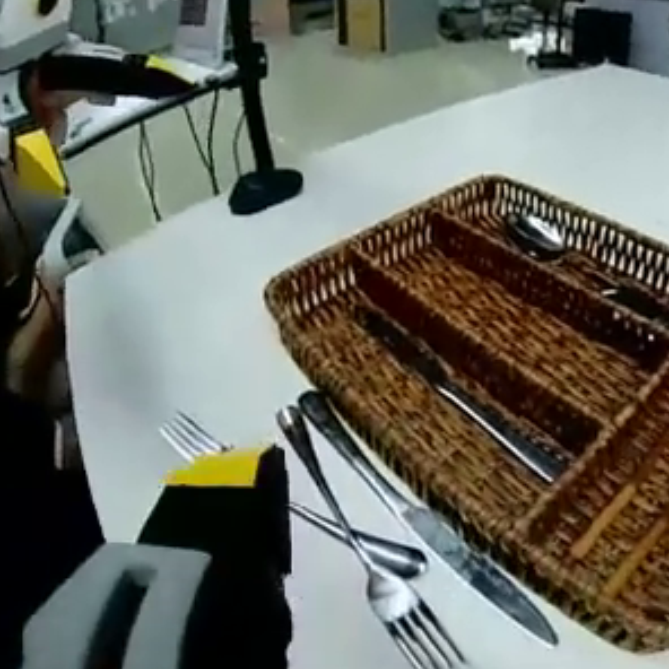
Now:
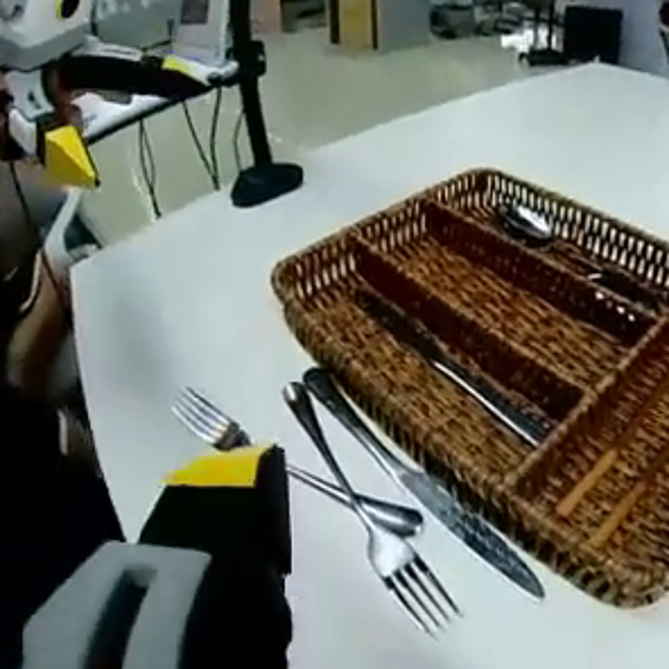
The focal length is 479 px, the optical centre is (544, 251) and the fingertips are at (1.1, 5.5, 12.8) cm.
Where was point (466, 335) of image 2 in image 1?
[472, 360]
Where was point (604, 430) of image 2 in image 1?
[622, 462]
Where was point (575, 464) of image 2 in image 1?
[590, 500]
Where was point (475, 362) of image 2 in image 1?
[482, 387]
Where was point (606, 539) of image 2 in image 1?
[625, 581]
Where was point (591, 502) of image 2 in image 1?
[607, 542]
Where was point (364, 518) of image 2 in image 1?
[363, 557]
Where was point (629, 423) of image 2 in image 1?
[648, 453]
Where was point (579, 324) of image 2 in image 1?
[595, 345]
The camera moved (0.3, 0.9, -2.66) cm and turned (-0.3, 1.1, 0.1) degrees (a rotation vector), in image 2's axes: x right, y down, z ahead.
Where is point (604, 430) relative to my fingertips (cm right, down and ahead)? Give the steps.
In image 1: (622, 462)
Lens distortion: too large to triangulate
Depth ≈ 29.1 cm
Right of the camera ≈ 3.8 cm
Down from the camera ≈ 11.5 cm
Offset = (right, down, depth) - fingertips = (3.8, 11.5, 29.1) - (1.1, 5.5, 12.8) = (2.7, 6.0, 16.3) cm
Between the fingers? no
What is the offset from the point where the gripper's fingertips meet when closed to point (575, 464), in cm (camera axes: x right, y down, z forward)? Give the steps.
In image 1: (590, 500)
Lens distortion: too large to triangulate
Depth ≈ 26.8 cm
Right of the camera ≈ 1.8 cm
Down from the camera ≈ 12.8 cm
Offset = (right, down, depth) - fingertips = (1.8, 12.8, 26.8) - (1.1, 5.5, 12.8) = (0.7, 7.3, 14.0) cm
Between the fingers? no
